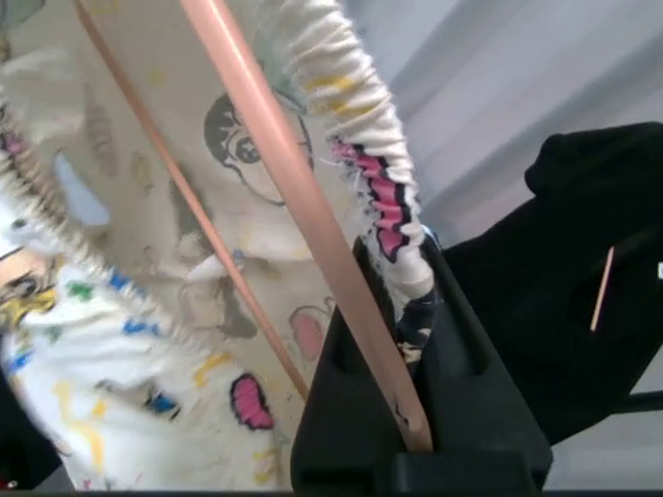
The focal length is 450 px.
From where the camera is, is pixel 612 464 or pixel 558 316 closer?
pixel 558 316

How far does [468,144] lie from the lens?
4.829 ft

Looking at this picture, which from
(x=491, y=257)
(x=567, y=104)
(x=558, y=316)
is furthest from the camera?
(x=567, y=104)

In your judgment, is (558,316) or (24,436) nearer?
(558,316)

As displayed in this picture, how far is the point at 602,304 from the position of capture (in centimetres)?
42.3

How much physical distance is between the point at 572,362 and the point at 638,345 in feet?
0.188

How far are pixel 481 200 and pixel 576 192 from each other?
94.8cm

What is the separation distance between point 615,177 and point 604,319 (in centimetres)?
20.7

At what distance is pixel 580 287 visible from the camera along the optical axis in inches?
17.93

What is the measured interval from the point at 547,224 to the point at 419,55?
44.04 inches

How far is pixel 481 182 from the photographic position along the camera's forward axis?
4.794 feet

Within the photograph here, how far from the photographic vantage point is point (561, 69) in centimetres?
116.5

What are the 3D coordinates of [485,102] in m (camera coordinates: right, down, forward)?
(0.483, -0.457, 1.379)

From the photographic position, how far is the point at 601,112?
1.114 m

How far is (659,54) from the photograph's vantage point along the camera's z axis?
3.219 ft

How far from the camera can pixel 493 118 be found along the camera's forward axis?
1371mm

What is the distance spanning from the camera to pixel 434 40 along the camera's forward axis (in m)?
1.433

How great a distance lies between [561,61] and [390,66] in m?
0.621

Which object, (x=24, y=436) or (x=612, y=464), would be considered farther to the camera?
(x=612, y=464)

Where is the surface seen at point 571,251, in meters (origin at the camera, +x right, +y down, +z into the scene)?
(0.273, 0.004, 0.495)

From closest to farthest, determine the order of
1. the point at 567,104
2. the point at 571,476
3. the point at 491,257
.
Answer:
the point at 491,257, the point at 567,104, the point at 571,476

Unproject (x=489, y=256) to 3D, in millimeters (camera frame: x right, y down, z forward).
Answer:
(228, 11, 635)

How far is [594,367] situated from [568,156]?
36.0 cm
